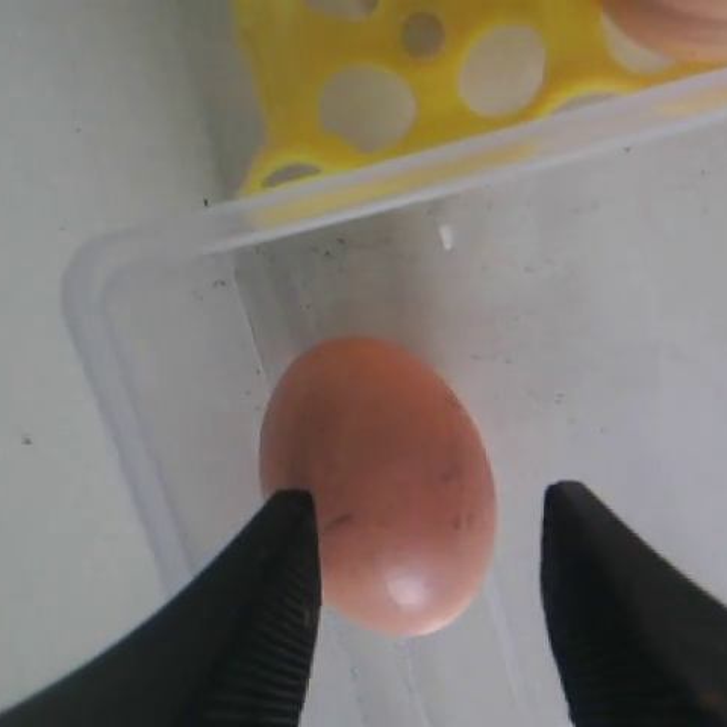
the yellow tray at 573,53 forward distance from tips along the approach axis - 2 centimeters
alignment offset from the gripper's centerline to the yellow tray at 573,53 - right 2 centimeters / up 7 centimeters
